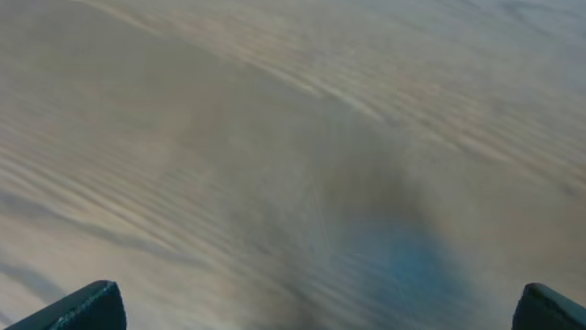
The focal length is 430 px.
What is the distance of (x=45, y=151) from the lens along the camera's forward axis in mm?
330

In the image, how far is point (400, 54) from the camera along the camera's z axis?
43.1 cm

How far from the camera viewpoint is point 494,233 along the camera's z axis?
330 millimetres

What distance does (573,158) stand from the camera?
38.0cm

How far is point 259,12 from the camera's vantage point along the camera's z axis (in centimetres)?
44.4

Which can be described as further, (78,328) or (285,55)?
(285,55)

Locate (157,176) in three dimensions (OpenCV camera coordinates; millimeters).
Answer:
(-102, 9, 328)

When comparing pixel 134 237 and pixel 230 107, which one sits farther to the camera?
pixel 230 107

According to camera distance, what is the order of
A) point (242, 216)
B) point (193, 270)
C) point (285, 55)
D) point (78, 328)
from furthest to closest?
point (285, 55)
point (242, 216)
point (193, 270)
point (78, 328)

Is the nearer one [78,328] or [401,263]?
[78,328]

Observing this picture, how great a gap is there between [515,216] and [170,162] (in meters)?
0.28

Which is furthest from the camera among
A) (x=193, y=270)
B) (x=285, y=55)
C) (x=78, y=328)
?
(x=285, y=55)

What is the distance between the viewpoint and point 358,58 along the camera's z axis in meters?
0.42

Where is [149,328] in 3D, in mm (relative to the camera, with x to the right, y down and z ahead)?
(-89, 101, 271)

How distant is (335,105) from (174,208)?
166mm

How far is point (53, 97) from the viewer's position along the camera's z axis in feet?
1.18

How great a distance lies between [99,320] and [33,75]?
35.0cm

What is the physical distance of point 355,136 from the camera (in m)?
0.37

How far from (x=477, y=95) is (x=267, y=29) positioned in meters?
0.22

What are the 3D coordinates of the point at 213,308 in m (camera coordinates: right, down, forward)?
(-0.051, 0.092, 0.281)

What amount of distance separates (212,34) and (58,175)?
19.0cm

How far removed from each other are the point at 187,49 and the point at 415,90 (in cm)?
22.1

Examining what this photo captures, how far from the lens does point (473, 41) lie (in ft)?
1.50
